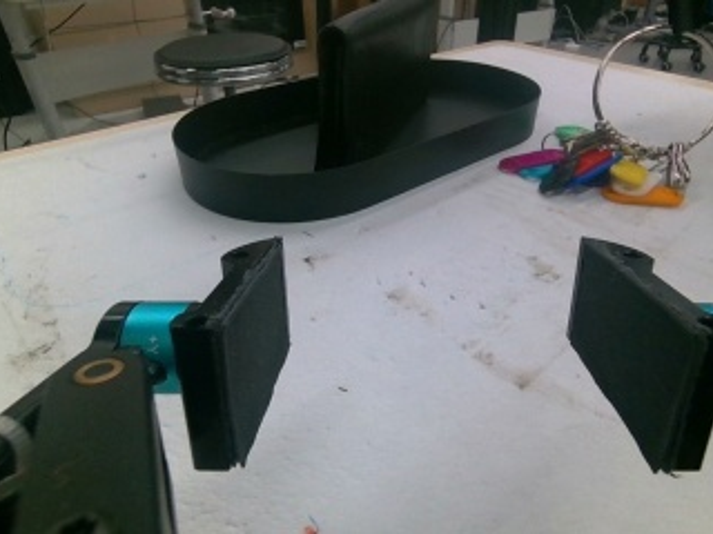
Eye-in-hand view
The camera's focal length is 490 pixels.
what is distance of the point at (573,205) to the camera 11.3 in
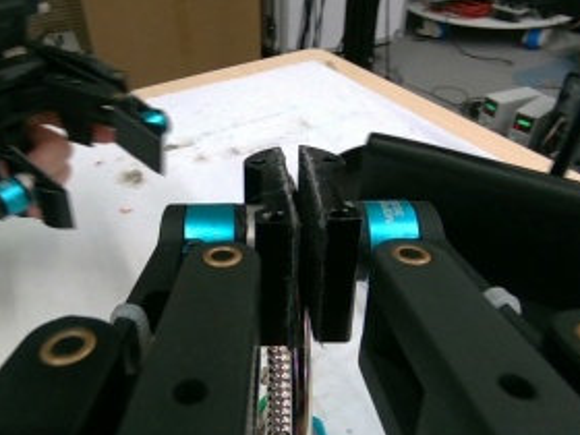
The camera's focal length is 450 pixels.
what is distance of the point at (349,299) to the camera 3.6 in
